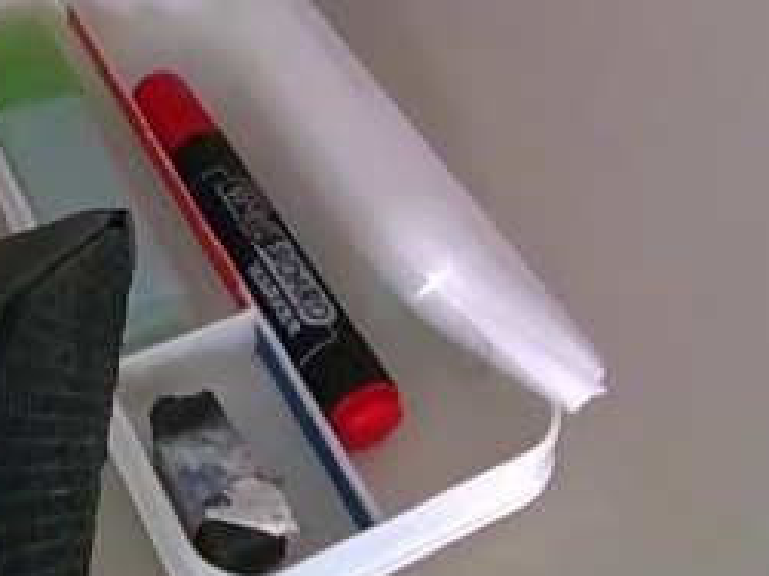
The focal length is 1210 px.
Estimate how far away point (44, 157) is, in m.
0.308
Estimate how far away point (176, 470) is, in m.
0.250
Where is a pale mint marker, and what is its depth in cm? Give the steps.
Position in the image: (53, 148)
Edge pixels: (31, 205), (113, 163)
Size in the image = √((113 - 31)² + (205 - 163)²) = 92 px
True size ≈ 2.3 cm
Distance from the camera = focal length · true size / size in the image = 1210 · 2.3 / 92 = 30.2 cm
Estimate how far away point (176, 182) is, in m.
0.305
